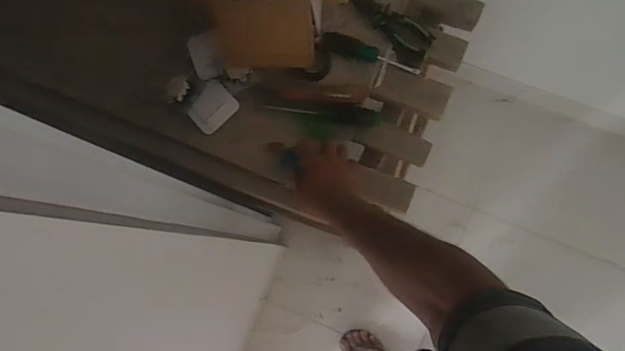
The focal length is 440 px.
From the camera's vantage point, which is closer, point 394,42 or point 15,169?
point 15,169

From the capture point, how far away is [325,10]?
79.0cm

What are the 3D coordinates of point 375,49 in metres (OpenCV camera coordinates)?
(0.106, -0.213, 0.736)

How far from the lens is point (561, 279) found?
1390 millimetres

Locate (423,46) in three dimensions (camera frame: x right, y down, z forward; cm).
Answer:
(18.7, -21.9, 73.8)

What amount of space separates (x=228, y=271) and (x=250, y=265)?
6.6 centimetres

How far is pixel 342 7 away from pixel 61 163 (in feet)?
1.854

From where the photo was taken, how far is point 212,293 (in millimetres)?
1282

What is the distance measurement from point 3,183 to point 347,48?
0.562 m

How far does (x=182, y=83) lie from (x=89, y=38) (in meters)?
0.196

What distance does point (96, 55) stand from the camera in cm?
78.0

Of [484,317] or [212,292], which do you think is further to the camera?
[212,292]

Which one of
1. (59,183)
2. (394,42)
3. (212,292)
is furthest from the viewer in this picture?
(212,292)

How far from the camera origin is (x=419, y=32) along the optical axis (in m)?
0.744

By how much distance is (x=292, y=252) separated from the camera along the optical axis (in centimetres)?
130.4

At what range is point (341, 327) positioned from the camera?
1273mm

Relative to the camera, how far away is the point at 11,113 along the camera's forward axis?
32.5 centimetres

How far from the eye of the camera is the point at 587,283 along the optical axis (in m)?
1.322

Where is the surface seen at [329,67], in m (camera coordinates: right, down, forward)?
(0.030, -0.189, 0.759)

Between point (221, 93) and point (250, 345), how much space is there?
0.827m

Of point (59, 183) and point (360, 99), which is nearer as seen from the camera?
point (59, 183)

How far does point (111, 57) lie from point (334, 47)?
0.402 meters

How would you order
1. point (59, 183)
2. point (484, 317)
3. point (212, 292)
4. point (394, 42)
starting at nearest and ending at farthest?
1. point (484, 317)
2. point (59, 183)
3. point (394, 42)
4. point (212, 292)
